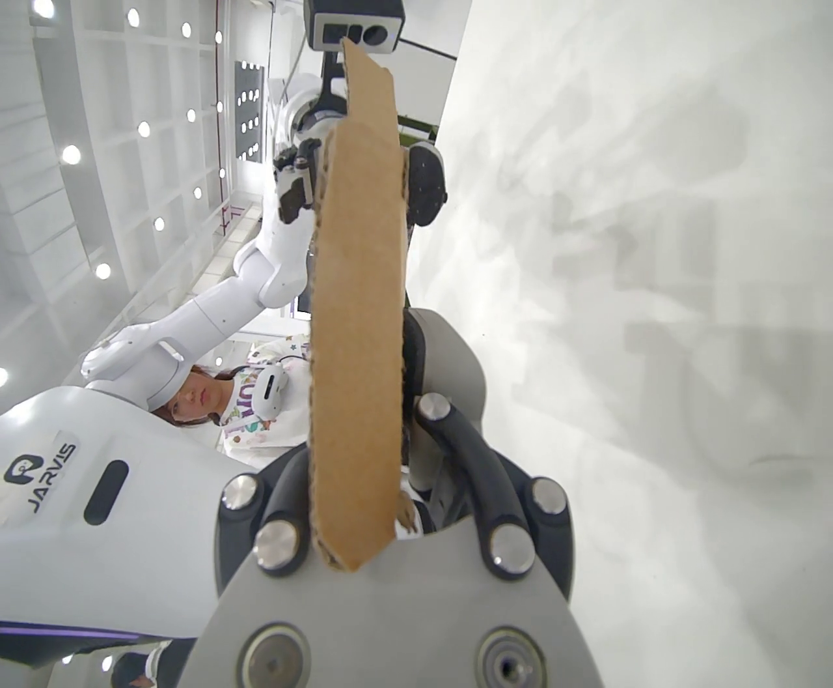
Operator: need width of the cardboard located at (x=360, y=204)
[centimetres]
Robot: about 2 centimetres
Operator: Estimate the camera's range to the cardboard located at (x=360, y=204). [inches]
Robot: about 3 inches
